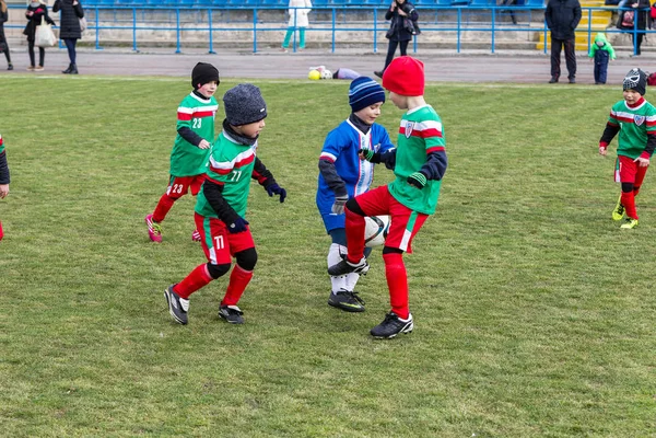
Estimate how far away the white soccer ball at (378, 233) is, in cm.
694.9
